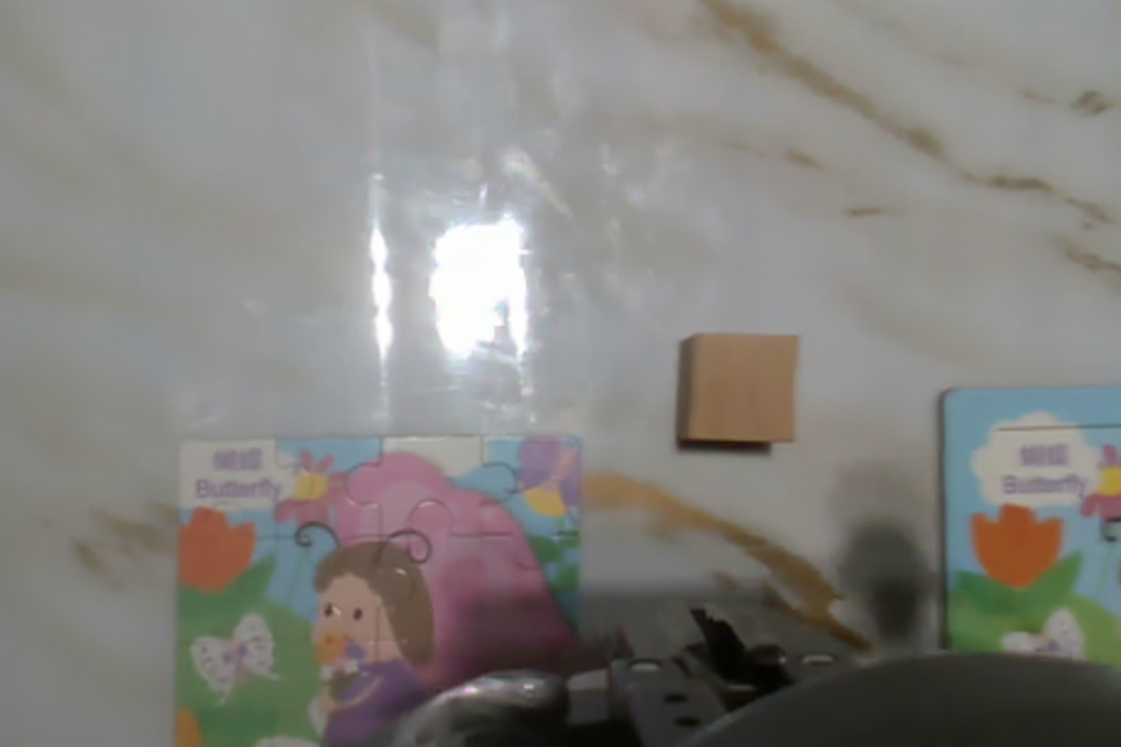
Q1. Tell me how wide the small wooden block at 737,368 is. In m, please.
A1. 0.031 meters

